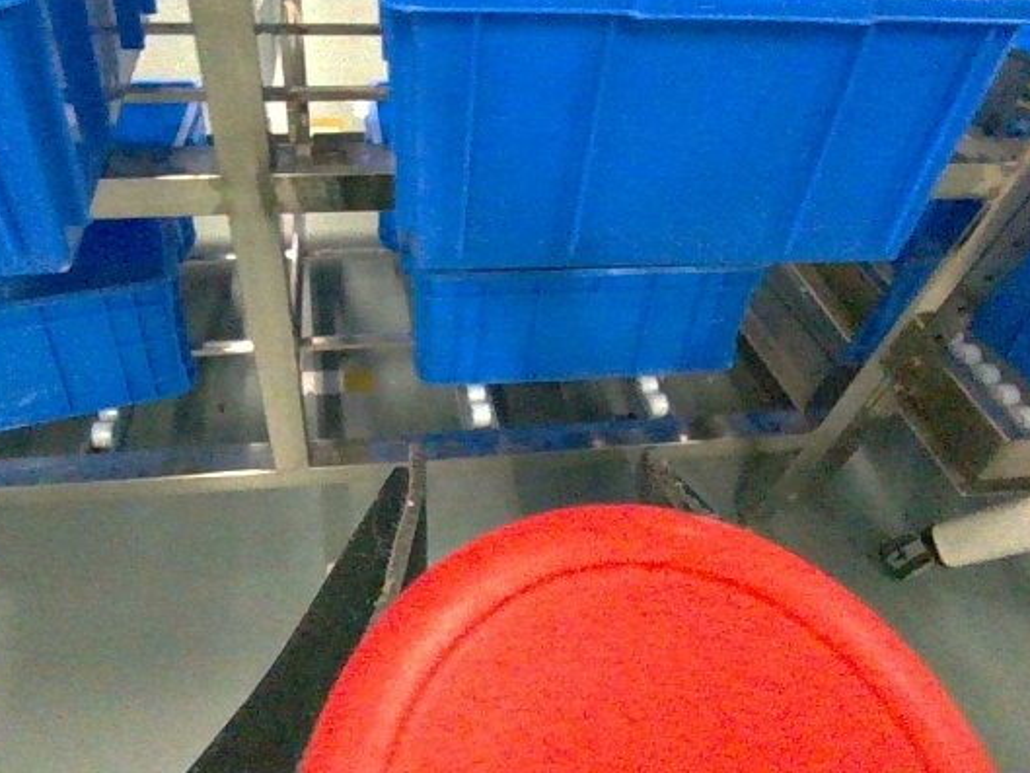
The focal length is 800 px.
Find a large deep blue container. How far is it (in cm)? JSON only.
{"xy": [501, 326], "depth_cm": 92.8}
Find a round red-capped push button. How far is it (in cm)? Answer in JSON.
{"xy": [590, 637], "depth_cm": 6.3}
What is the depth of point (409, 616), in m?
0.066
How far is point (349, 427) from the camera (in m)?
1.212
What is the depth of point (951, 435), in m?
0.924
